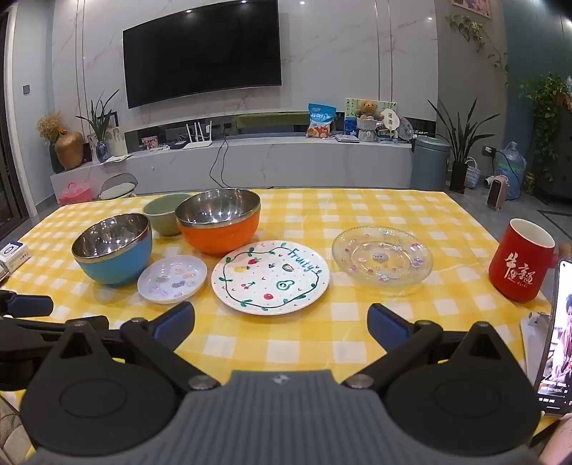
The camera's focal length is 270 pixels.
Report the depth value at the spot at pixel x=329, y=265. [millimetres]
354mm
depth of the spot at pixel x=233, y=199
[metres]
0.410m
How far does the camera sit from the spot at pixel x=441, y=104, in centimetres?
153.4cm
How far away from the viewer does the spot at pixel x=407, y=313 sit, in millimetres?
269mm
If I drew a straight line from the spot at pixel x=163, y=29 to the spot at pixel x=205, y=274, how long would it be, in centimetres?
196.9cm
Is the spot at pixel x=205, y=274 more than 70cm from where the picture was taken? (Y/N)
N
